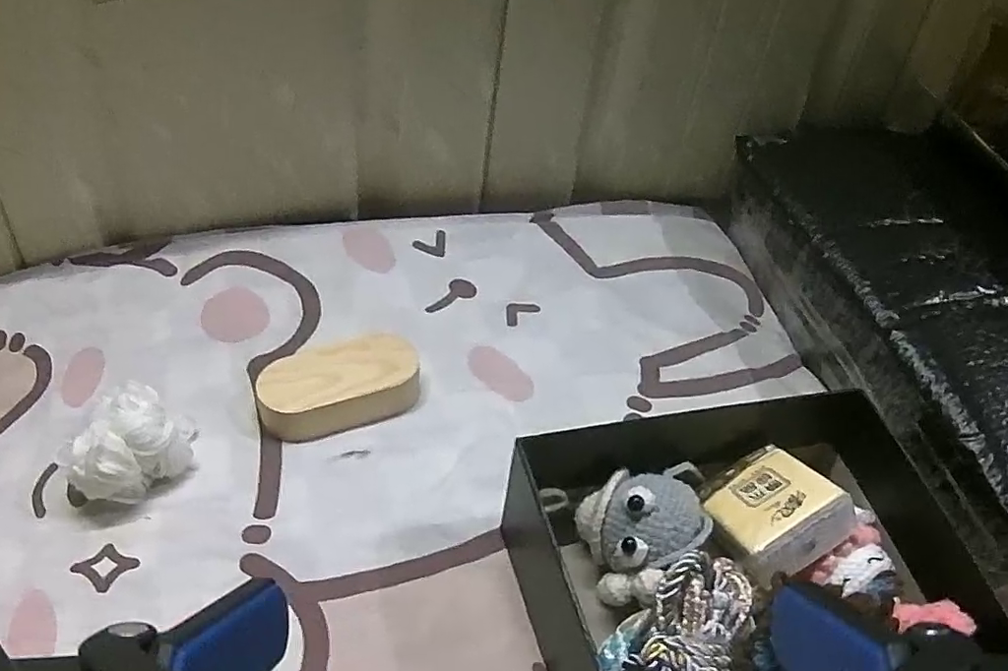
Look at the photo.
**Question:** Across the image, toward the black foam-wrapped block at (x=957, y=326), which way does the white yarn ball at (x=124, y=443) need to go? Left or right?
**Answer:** right

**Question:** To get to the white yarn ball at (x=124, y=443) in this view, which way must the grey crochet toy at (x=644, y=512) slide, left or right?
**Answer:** left

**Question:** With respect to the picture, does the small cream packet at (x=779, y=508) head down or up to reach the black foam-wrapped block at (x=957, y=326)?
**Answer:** up

